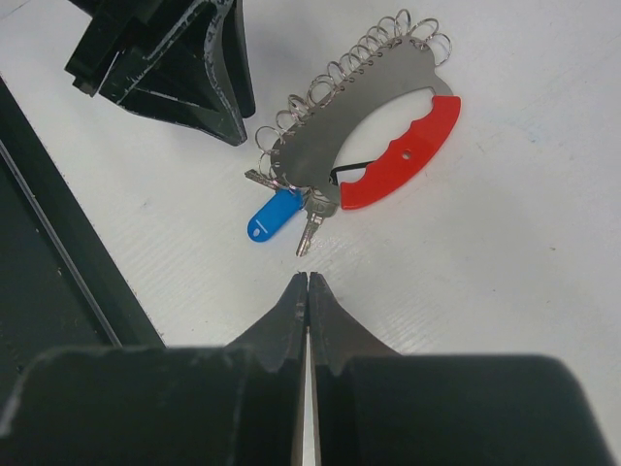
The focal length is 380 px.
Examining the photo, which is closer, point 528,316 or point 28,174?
point 528,316

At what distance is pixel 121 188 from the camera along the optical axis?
11.49 inches

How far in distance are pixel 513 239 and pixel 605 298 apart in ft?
0.23

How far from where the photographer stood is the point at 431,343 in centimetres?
25.3

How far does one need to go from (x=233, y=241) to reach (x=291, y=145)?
0.08 meters

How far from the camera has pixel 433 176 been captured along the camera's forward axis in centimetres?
27.0

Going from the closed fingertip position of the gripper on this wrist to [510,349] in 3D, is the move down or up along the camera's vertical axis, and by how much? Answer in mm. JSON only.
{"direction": "down", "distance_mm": 56}

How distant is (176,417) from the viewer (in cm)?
3.0

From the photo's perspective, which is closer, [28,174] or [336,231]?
[336,231]

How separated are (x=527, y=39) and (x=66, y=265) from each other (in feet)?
1.27

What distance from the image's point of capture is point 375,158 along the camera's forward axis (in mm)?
276

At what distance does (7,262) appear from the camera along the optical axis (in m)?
0.29

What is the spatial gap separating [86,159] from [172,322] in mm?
149

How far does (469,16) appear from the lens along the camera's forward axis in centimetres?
28.6

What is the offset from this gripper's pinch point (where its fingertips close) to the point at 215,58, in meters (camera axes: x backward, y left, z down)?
(-0.035, 0.046, -0.105)

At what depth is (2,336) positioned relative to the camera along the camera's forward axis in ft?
0.92

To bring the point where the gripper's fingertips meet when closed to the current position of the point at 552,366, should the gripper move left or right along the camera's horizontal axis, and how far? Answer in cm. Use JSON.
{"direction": "right", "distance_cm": 2.3}

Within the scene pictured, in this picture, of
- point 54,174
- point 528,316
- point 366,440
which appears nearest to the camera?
point 366,440

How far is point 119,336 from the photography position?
0.902ft

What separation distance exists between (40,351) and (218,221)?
0.16 meters

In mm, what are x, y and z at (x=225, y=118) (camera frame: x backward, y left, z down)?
(-226, 51, -71)

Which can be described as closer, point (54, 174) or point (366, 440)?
point (366, 440)

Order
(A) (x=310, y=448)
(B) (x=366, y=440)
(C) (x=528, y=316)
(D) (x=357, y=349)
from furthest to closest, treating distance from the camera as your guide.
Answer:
(C) (x=528, y=316)
(A) (x=310, y=448)
(D) (x=357, y=349)
(B) (x=366, y=440)

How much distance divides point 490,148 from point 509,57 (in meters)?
0.07

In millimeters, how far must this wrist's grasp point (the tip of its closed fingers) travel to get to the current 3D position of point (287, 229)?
128

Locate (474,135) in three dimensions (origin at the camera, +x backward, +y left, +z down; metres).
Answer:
(-0.272, -0.118, -0.074)

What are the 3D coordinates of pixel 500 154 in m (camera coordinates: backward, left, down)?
(-0.268, -0.134, -0.059)
